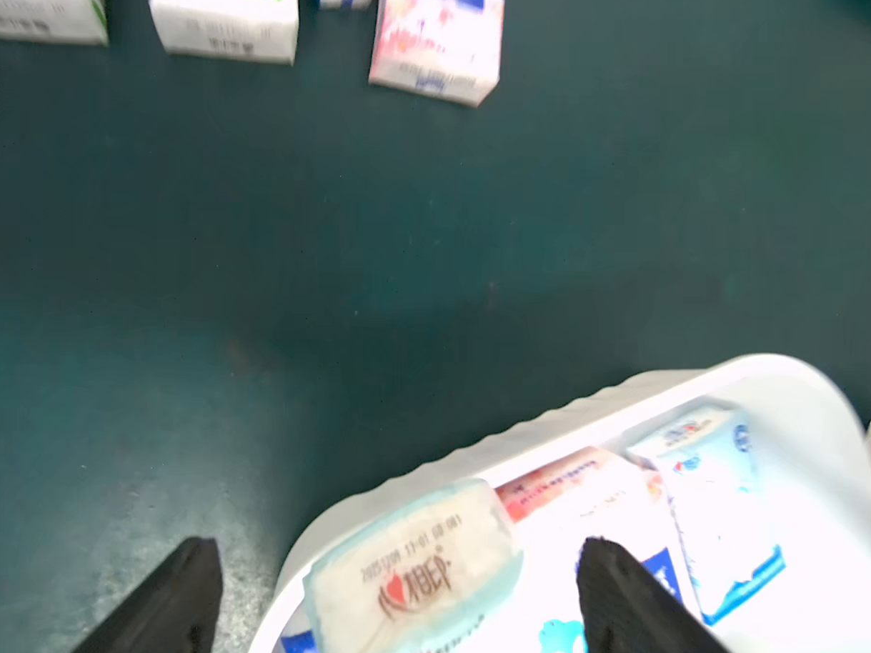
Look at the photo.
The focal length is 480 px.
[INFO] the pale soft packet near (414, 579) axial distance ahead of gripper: 19mm.
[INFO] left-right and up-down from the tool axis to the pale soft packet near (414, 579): 3mm to the right; 30mm down.
